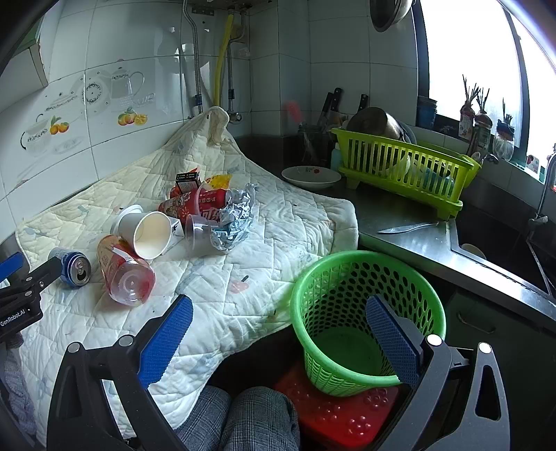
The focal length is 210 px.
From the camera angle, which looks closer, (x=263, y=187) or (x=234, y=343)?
(x=234, y=343)

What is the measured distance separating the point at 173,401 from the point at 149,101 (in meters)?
0.734

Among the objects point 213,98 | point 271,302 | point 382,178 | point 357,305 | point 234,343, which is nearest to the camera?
point 234,343

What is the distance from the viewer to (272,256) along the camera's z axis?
0.344 m

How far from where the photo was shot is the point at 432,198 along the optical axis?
0.447 metres

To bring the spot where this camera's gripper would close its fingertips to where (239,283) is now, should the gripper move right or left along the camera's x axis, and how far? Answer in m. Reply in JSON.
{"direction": "left", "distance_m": 0.054}

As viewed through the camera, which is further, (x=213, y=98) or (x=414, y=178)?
(x=213, y=98)

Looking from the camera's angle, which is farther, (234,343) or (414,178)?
(414,178)

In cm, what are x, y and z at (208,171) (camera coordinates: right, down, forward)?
(-21.1, -19.6, 61.0)

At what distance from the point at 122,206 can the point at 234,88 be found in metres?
0.577

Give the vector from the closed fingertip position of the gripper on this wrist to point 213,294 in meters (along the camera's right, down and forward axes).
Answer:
(-0.088, 0.043, 0.146)

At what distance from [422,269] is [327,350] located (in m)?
0.290

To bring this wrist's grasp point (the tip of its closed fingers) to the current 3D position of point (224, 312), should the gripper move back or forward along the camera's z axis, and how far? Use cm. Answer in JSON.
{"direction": "forward", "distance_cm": 13.1}

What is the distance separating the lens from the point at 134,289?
0.232 metres

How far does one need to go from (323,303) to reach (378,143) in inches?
16.78

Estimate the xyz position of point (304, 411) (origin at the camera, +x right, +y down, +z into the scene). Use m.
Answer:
(0.058, 0.372, 0.335)

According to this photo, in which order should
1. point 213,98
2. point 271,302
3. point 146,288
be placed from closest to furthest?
1. point 146,288
2. point 271,302
3. point 213,98

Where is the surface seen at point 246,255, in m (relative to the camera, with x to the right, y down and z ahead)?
(-0.049, 0.032, 0.343)

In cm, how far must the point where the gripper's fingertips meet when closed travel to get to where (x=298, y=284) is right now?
21.8

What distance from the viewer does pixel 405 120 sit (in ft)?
2.067

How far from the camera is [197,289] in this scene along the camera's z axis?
11.04 inches

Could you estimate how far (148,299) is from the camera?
258mm

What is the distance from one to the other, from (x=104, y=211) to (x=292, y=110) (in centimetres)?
72.9

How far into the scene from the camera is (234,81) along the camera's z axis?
2.139ft

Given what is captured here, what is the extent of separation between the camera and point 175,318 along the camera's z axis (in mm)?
89

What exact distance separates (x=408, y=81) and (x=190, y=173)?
0.826 metres

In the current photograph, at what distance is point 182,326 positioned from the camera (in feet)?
0.312
